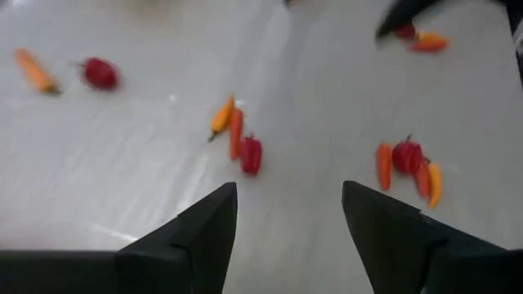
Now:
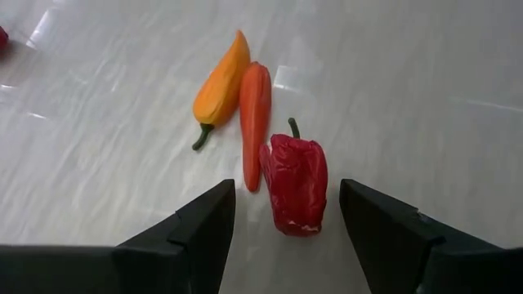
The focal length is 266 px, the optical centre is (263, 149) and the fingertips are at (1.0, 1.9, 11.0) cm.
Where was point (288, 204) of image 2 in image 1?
[247, 162]
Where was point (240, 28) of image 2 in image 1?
[232, 91]
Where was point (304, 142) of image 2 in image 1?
[254, 140]
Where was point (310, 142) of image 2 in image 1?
[257, 140]
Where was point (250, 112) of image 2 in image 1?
[234, 129]
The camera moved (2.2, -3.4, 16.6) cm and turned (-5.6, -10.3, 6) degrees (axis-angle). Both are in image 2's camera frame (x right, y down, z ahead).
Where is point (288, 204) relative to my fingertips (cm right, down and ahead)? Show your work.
In image 1: (247, 162)
Lens distortion: small
Corrected for the turn = (247, 162) rotated by (5.6, 10.3, -6) degrees = (295, 135)
Disparity in y = 135 - 204 = -69 px
Pixels from centre = 135 - 149 = -14 px
Depth = (focal length * move down - pixels from centre * move ahead) / disparity = (266 * (-3.4) - (-14) * 16.6) / (-69) = (-904.4 - (-232.4)) / (-69) = -672 / (-69) = 9.7 cm
Right of the camera = (x - centre x) * depth / focal length = (288 - 263) * 9.7 / 266 = 0.9 cm
Down from the camera = (y - centre y) * depth / focal length = (204 - 149) * 9.7 / 266 = 2.0 cm
Offset = (right, down, depth) - fingertips = (0.9, 2.0, 9.7) - (1.0, 1.9, 11.0) = (-0.1, 0.1, -1.3) cm
Between the fingers? yes
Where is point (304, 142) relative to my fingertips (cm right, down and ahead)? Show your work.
In image 1: (254, 140)
Lens distortion: small, but the parallax is too slight for a reliable depth
Estimated depth ≈ 9.5 cm
Right of the camera = (x - centre x) * depth / focal length = (304 - 263) * 9.5 / 266 = 1.5 cm
Down from the camera = (y - centre y) * depth / focal length = (142 - 149) * 9.5 / 266 = -0.2 cm
Offset = (right, down, depth) - fingertips = (1.5, -0.2, 9.5) - (1.0, 1.9, 11.0) = (0.5, -2.1, -1.5) cm
Between the fingers? no
